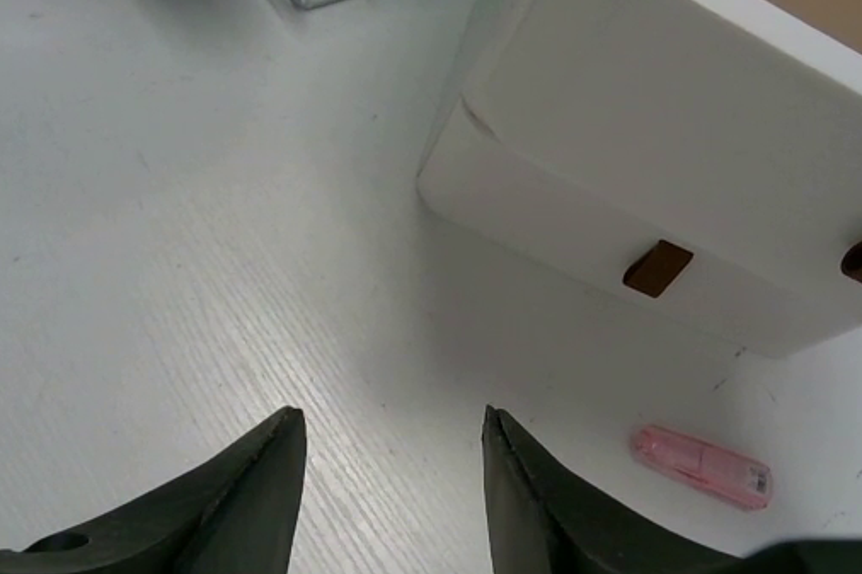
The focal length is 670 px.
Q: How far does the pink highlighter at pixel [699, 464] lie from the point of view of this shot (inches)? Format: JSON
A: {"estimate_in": 14.5}
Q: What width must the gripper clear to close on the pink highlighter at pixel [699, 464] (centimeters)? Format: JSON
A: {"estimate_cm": 2.6}
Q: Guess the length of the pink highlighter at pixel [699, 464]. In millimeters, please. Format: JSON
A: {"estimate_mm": 85}
